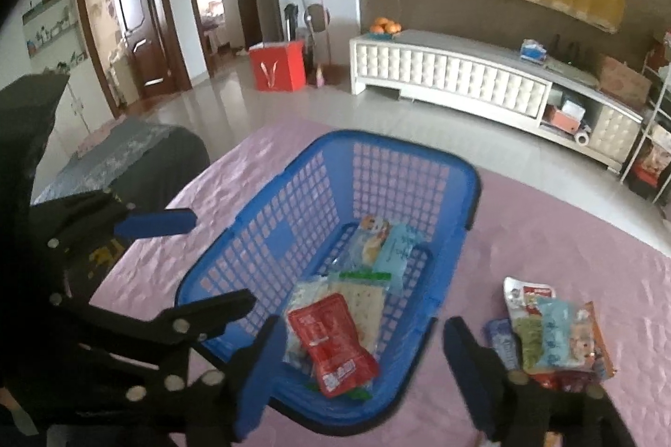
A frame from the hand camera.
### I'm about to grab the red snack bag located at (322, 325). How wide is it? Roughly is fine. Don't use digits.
five centimetres

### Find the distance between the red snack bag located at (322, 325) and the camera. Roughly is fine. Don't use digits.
twenty-six centimetres

